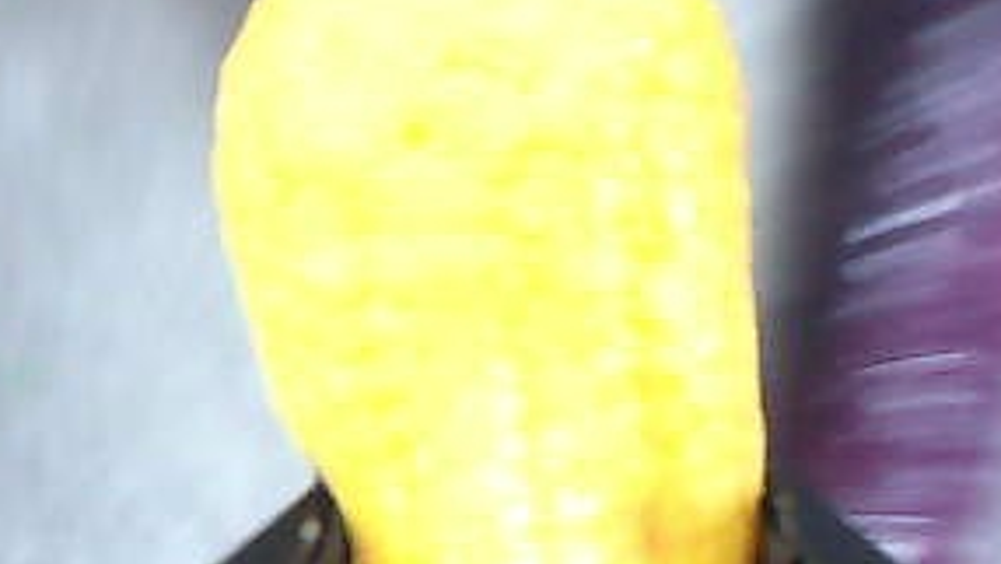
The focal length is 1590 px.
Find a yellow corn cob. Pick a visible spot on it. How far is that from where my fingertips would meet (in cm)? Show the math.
Where the fingertips would meet: pixel (554, 530), depth ≈ 13.3 cm
Yellow corn cob: pixel (477, 103), depth ≈ 10.6 cm
Forward = object depth - fingertip depth = 10.6 - 13.3 = -2.7 cm
Right of the fingertips ≈ -0.5 cm
Down from the fingertips ≈ -3.4 cm
Straight-line distance = sqrt(forward^2 + right^2 + down^2) = sqrt((-2.7)^2 + (-0.5)^2 + (-3.4)^2) = 4.4 cm
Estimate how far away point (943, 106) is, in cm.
21.3
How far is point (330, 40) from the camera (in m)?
0.110
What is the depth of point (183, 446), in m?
0.229
